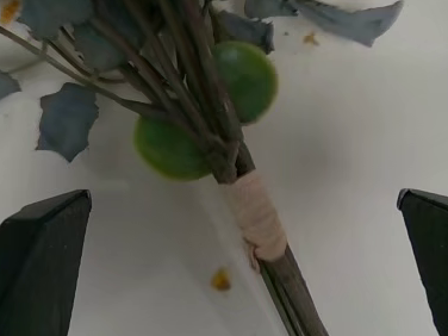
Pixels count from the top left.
Query: How wide is the tan binding from the gripper's point of view (mm)?
Result: 12
Query: How long does the tan binding measure from end to end (mm)?
Result: 25
